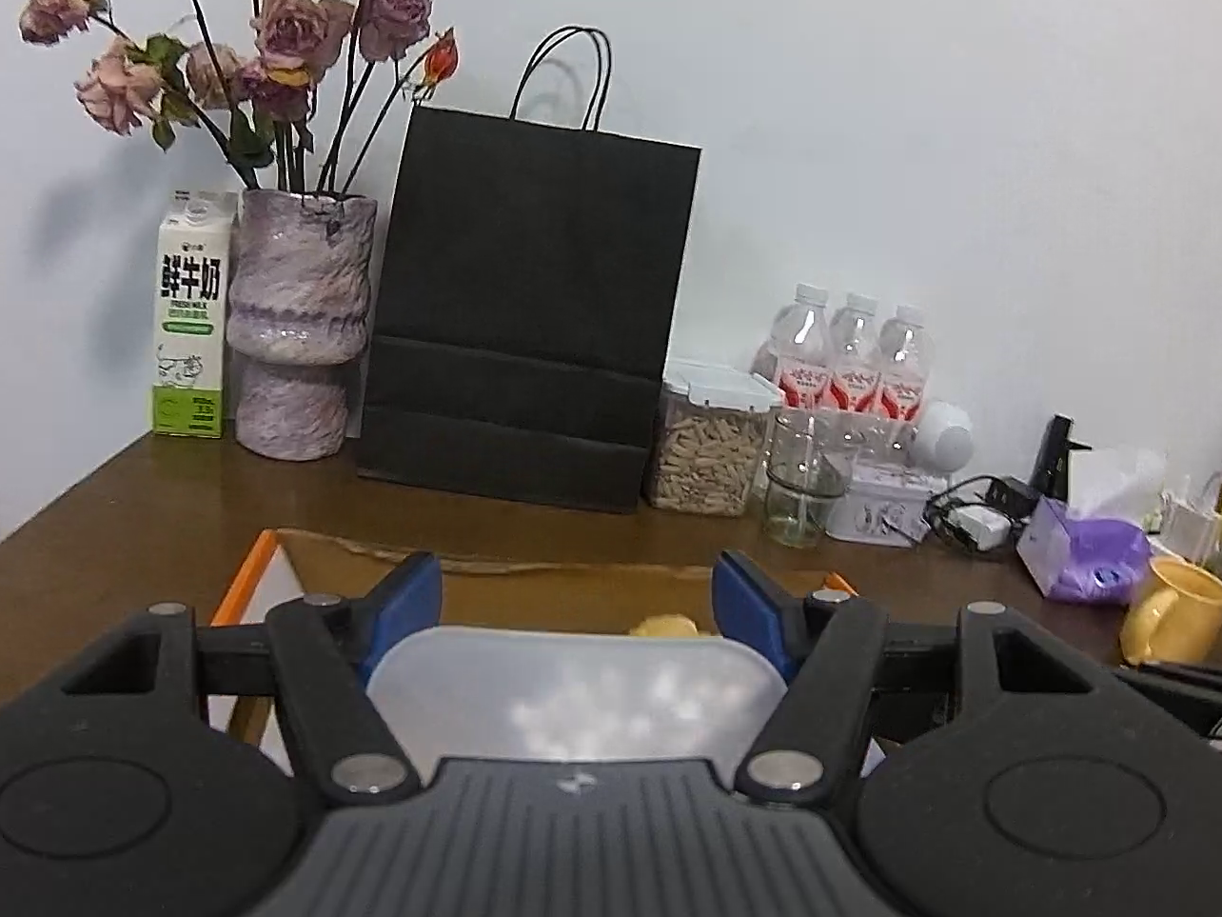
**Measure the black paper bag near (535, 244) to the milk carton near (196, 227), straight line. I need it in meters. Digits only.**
0.322

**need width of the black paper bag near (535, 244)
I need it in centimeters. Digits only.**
25.5

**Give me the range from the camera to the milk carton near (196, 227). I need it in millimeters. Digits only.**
585

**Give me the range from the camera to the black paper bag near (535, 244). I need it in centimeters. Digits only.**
60.0

